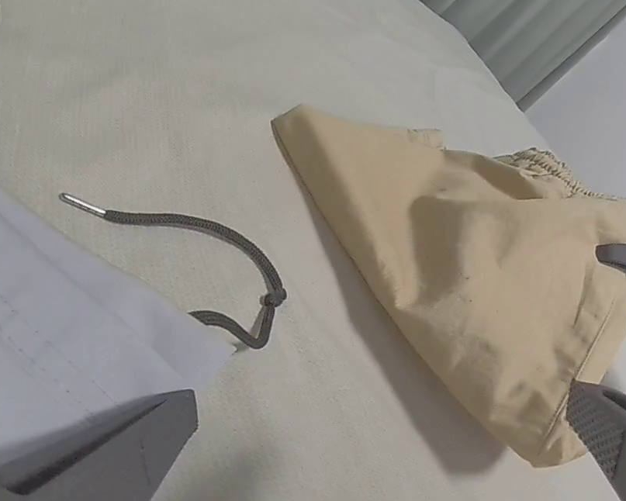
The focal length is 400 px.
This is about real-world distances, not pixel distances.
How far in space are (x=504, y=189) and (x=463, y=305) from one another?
0.385ft

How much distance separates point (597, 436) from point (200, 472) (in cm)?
11.9

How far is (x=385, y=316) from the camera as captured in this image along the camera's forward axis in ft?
0.746

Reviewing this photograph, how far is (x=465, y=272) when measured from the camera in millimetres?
206

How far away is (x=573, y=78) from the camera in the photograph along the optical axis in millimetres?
1754

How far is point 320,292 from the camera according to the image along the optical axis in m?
0.208

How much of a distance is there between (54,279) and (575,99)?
2383 mm

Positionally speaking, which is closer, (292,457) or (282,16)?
(292,457)

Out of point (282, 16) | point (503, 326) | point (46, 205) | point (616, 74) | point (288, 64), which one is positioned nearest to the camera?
point (46, 205)

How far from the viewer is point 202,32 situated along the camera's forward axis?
0.268 m

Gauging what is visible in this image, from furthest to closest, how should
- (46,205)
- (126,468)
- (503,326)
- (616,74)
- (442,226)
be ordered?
(616,74)
(442,226)
(503,326)
(46,205)
(126,468)

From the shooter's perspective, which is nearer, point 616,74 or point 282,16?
point 282,16

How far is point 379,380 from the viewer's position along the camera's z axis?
7.80 inches

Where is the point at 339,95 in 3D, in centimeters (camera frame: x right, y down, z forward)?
(2.2, -13.9, 34.5)

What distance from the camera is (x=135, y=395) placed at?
0.094 meters

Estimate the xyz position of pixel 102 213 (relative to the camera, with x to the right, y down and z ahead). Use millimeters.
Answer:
(-87, -13, 159)

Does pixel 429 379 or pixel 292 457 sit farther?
pixel 429 379

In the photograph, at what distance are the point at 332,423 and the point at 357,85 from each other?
327 mm

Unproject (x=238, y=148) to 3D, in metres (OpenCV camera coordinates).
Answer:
(-0.044, -0.058, 0.229)

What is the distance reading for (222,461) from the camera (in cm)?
13.5

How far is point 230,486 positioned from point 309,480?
3.2 cm

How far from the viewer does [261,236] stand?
0.206 m

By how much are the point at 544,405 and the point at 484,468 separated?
5.5cm
